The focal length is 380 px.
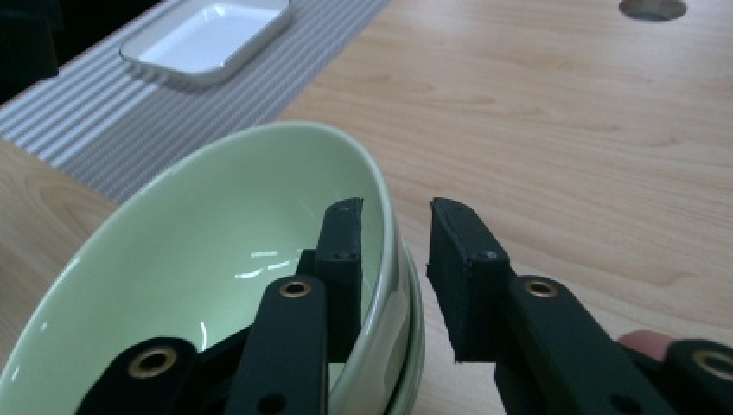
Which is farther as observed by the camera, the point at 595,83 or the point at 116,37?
the point at 116,37

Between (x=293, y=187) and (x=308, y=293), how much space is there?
0.234 ft

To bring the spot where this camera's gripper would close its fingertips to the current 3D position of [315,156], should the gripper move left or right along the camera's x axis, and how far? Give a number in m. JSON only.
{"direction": "left", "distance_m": 0.024}

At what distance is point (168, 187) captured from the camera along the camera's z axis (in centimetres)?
13.4

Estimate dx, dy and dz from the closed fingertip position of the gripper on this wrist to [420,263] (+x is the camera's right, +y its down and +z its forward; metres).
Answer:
(0.023, 0.026, 0.103)

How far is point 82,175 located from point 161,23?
21.6cm

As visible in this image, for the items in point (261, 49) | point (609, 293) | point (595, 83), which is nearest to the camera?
point (609, 293)

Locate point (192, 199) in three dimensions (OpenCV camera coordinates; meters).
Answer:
(-0.062, -0.003, 0.134)

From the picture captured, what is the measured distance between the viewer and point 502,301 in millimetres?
72

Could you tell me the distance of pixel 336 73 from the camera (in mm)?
337

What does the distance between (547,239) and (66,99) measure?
0.46m

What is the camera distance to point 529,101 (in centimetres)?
27.8

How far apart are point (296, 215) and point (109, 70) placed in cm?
39.7

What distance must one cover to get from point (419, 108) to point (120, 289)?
0.23m

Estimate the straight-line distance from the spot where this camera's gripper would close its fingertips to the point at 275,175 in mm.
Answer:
48

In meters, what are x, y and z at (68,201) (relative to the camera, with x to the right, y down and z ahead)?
(-0.232, -0.004, 0.291)

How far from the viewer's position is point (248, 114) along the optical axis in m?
0.32

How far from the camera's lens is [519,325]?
0.06m

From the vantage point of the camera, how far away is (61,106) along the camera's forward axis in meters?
0.38

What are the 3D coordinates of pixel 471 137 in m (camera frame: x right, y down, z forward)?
(0.074, -0.049, 0.265)

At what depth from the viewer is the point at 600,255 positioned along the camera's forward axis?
20.1cm

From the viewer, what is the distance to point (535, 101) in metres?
0.28

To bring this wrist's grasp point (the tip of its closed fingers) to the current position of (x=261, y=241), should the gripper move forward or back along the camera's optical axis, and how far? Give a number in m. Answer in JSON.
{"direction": "forward", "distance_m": 0.045}

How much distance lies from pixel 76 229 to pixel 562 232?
0.33 meters

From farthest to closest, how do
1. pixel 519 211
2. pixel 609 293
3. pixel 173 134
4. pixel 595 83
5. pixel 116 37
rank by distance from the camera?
1. pixel 116 37
2. pixel 173 134
3. pixel 595 83
4. pixel 519 211
5. pixel 609 293

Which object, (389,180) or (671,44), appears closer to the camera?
(389,180)

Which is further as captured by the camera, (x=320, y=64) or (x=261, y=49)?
(x=261, y=49)
